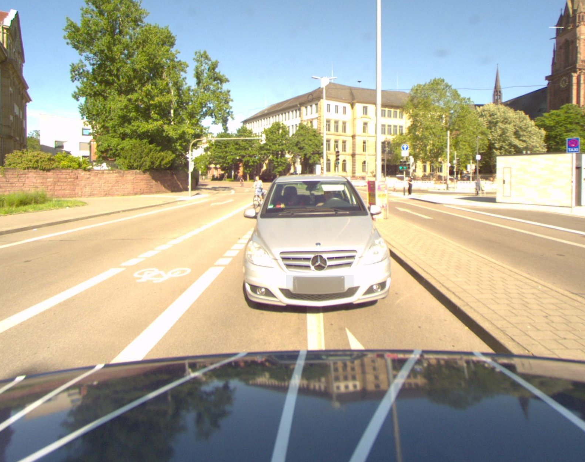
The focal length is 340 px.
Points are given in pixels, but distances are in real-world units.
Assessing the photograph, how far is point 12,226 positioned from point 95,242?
16.6ft

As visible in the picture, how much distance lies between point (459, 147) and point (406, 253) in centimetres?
6238

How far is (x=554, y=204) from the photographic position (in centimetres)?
1722

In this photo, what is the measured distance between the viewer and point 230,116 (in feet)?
111

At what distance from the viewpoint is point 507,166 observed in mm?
18821

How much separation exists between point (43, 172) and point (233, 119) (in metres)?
16.9

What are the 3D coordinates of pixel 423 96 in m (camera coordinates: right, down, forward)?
(25.54, -26.02, 61.46)

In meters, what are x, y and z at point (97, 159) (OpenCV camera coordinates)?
(-32.36, -12.09, 56.36)

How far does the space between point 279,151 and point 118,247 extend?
230 ft

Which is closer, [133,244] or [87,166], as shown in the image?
[133,244]

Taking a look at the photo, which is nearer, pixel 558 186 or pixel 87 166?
pixel 558 186

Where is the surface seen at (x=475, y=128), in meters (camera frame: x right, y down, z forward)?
(33.32, -18.52, 58.12)

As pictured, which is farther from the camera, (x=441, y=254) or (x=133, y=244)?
(x=133, y=244)

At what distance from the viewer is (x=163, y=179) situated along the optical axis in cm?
3405

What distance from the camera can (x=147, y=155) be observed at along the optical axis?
31.5 m

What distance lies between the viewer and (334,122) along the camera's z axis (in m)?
74.7

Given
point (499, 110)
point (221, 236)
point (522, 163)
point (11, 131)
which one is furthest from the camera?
point (499, 110)

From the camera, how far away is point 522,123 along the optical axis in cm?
5964

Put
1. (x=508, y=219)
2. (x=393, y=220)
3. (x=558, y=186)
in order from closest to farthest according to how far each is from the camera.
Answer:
(x=393, y=220)
(x=508, y=219)
(x=558, y=186)

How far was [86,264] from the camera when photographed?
7289mm

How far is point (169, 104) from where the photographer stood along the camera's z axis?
103ft

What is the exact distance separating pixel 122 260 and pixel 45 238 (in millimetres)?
4983

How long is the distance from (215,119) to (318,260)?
3503 cm
